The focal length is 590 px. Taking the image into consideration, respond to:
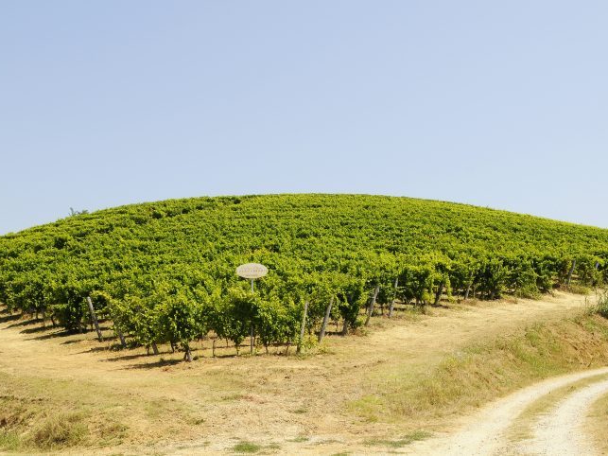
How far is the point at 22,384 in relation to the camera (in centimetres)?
2168

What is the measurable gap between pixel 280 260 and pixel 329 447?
2796 cm

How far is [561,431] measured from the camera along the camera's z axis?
16.8 meters

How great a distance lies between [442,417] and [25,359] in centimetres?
1883

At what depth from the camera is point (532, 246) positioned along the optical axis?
53.9m

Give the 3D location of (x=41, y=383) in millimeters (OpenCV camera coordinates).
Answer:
(-9673, 5727, 21387)

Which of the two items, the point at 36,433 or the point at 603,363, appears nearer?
the point at 36,433

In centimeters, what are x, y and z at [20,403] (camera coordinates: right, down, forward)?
(-974, 603, 1993)

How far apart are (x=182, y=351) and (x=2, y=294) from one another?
845 inches

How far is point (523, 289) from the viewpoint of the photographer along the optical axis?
43753mm

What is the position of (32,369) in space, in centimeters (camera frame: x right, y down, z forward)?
(-1130, 589, 2418)

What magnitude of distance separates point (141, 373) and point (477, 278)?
27.0 metres

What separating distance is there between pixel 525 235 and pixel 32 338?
46920 mm

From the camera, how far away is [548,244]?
2224 inches

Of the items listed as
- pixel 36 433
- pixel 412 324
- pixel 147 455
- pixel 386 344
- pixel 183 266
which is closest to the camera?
pixel 147 455

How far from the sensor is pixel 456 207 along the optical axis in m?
76.3

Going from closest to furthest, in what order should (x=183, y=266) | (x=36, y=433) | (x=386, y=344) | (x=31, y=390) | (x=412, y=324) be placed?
(x=36, y=433) < (x=31, y=390) < (x=386, y=344) < (x=412, y=324) < (x=183, y=266)

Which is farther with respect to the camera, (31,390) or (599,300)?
(599,300)

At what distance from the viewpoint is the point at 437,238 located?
2216 inches

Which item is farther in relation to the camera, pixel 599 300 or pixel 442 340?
pixel 599 300

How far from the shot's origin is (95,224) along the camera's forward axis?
67.4m

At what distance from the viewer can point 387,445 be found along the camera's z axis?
609 inches

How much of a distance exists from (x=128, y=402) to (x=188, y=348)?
6.32 m
